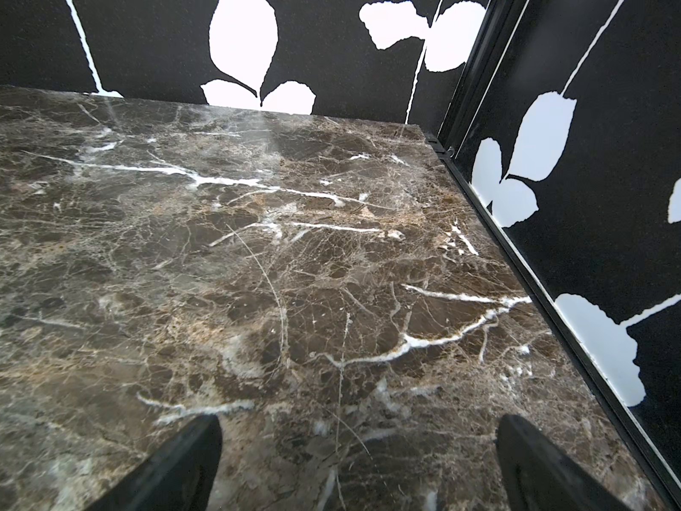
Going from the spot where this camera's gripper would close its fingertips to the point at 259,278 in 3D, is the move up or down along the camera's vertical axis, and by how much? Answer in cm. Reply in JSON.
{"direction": "up", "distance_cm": 3.6}

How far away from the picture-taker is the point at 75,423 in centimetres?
14.6

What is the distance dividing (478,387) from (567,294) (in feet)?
0.624

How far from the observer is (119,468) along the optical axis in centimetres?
13.7

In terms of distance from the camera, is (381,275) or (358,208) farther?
(358,208)

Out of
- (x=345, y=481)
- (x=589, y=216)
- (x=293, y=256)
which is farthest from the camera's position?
(x=589, y=216)

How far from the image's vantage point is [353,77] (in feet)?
1.249

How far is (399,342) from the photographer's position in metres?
0.198

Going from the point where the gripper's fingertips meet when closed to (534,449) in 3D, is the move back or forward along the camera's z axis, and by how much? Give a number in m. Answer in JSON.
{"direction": "back", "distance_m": 0.022}

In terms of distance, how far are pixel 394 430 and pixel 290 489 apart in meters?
0.061

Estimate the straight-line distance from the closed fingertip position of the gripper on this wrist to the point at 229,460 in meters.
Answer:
0.089

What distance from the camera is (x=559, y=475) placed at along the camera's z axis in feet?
0.207

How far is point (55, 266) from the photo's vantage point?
0.652 feet

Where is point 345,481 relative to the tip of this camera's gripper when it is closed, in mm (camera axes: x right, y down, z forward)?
(-2, 55, 50)

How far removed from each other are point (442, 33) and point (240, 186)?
31.3 centimetres

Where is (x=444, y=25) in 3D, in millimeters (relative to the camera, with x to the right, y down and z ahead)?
(130, -268, 357)

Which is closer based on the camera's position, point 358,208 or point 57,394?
point 57,394

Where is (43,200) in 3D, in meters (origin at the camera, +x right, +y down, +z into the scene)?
(-0.229, -0.039, 0.233)

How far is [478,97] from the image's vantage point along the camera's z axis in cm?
39.8

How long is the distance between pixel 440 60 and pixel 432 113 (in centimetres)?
6.4

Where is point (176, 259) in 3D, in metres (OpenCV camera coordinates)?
(-0.119, 0.003, 0.215)

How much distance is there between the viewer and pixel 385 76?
38.6 cm

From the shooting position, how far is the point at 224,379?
6.59 inches

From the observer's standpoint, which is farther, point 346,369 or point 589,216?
point 589,216

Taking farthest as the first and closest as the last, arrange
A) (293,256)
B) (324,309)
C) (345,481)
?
(293,256)
(324,309)
(345,481)

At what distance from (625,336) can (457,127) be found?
1.058 feet

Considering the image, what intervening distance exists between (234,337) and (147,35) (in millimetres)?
328
